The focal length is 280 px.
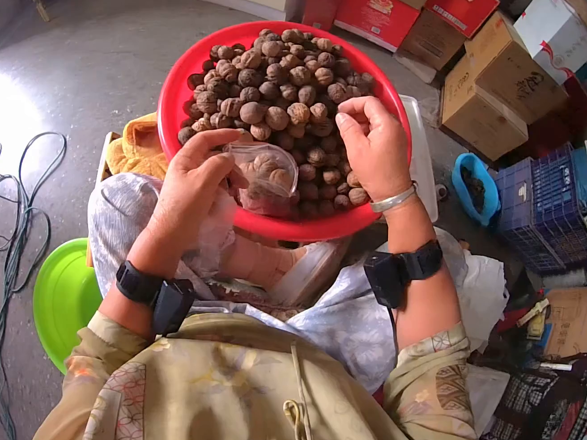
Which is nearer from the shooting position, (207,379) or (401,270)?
(207,379)

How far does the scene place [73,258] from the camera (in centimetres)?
67.1

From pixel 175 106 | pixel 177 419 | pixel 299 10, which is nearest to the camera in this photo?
pixel 177 419

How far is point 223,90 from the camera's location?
0.426 metres

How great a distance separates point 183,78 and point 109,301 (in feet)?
1.366

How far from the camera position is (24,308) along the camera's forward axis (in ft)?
2.435

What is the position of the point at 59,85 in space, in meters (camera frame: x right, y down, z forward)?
(-1.212, -0.721, 0.932)

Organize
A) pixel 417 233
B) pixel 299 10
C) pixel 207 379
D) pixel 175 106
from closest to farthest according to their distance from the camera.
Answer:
pixel 207 379 < pixel 417 233 < pixel 175 106 < pixel 299 10

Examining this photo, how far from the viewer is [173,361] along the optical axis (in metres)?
0.228

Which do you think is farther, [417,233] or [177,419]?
[417,233]

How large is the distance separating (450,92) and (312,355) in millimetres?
1340

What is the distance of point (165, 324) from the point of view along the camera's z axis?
0.853ft

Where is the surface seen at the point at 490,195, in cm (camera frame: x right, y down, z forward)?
(96.4, -11.2, 108.6)

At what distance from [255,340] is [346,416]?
0.520 ft

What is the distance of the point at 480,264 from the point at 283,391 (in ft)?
2.259

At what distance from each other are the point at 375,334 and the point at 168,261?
0.992 feet

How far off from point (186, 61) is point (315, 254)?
0.479 metres

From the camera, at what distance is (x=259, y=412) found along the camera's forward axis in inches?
8.75

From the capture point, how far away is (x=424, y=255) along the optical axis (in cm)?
28.9

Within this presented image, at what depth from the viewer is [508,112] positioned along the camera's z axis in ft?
2.898

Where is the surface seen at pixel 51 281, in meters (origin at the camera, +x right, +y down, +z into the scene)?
(-0.769, 0.209, 0.615)

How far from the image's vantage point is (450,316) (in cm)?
29.1
